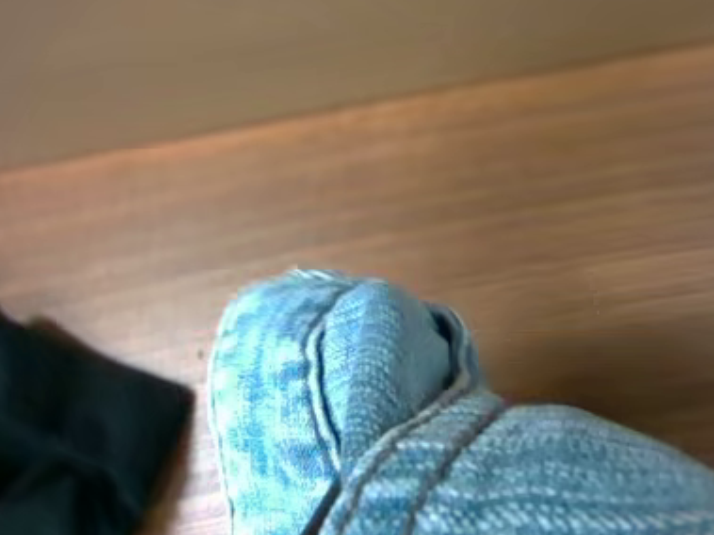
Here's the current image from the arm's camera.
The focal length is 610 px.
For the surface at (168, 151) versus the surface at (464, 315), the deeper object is the surface at (168, 151).
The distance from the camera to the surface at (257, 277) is 16 inches.
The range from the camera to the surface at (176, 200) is 17 inches.
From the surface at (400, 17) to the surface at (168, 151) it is 8 inches.
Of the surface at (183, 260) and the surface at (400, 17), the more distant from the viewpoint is the surface at (183, 260).
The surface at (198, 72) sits 15 inches from the camera.
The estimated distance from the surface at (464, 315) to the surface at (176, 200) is 8 inches.
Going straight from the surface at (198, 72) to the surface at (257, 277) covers 5 inches.
